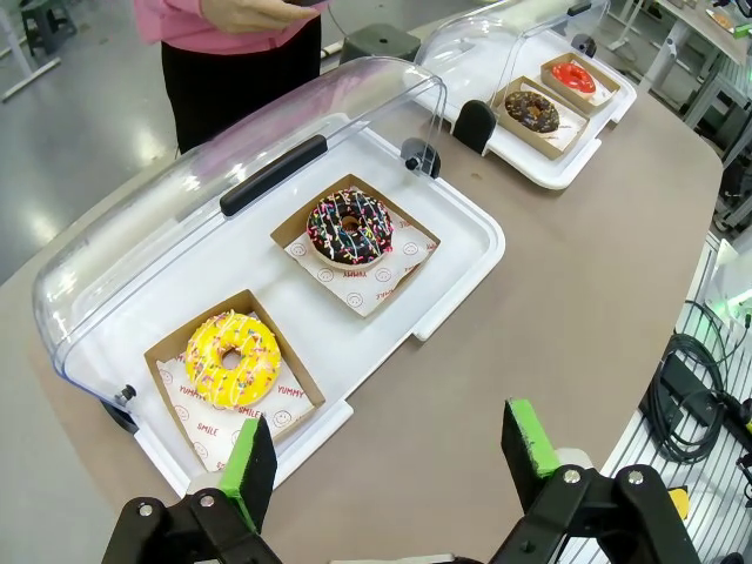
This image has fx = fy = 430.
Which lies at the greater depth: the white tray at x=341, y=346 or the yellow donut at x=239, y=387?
white tray
